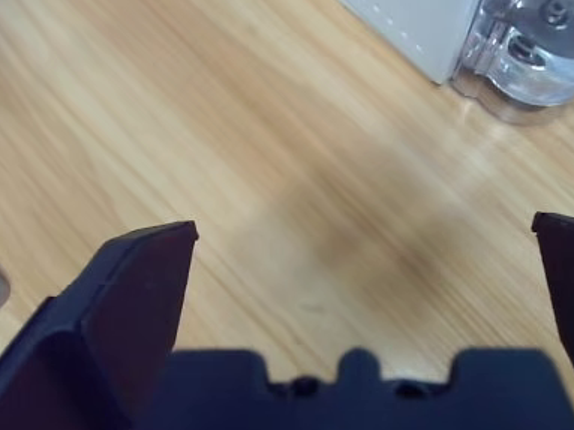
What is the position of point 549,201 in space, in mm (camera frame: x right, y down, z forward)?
(156, -9, 247)

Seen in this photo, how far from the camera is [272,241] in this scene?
265 mm

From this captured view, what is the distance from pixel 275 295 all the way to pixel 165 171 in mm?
101

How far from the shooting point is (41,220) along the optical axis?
0.288 m

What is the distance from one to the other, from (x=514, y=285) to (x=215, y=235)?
17.7 centimetres

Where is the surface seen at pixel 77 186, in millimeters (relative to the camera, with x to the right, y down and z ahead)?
(-124, -16, 291)

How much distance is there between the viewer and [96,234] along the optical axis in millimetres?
281

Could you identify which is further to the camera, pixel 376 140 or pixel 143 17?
pixel 143 17

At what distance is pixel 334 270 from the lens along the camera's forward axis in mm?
256

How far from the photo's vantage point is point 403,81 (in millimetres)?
280

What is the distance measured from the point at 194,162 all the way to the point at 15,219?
109 millimetres

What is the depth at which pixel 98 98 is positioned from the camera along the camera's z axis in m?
0.305

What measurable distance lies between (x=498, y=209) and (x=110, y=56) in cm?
26.2

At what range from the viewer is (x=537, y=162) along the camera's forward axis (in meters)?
0.255

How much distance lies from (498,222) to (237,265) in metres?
0.156

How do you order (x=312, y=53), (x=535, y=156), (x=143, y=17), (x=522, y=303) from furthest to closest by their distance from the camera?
1. (x=143, y=17)
2. (x=312, y=53)
3. (x=535, y=156)
4. (x=522, y=303)

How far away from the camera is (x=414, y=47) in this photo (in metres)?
0.265

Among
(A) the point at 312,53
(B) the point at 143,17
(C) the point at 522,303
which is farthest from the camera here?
(B) the point at 143,17

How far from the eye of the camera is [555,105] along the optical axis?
0.241 meters

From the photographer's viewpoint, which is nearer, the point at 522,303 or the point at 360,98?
the point at 522,303

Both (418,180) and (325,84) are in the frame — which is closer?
(418,180)

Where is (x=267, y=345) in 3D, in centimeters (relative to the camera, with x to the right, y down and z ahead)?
(-1.1, 7.3, 25.0)

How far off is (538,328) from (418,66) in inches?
6.87
